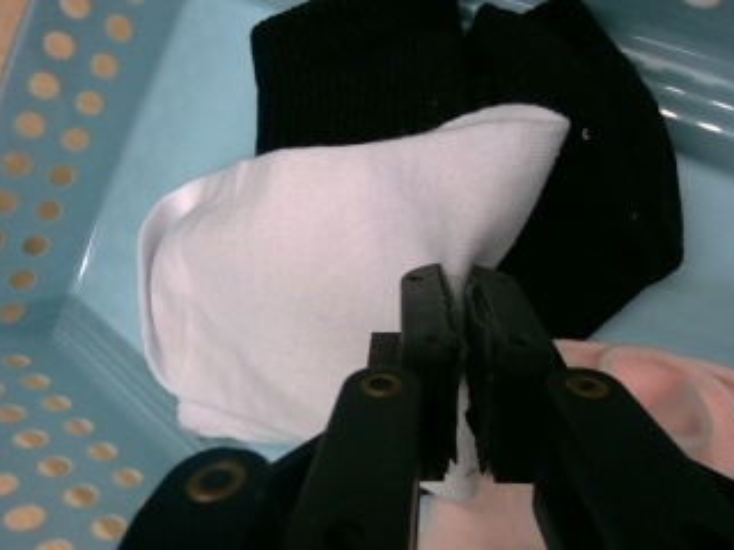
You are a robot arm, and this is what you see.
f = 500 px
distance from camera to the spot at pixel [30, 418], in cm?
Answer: The depth is 18.2 centimeters.
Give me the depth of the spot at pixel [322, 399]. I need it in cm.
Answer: Roughly 11.8 centimeters from the viewpoint.
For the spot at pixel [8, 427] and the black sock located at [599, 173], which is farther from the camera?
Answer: The spot at pixel [8, 427] is the farther one.
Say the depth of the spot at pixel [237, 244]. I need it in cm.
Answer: It's about 14.1 centimeters away.
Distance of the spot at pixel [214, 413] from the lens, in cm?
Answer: Around 16.8 centimeters.
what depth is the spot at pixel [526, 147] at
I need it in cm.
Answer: Depth: 8.7 centimeters.
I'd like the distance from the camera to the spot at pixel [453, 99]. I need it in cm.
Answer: Around 12.6 centimeters.
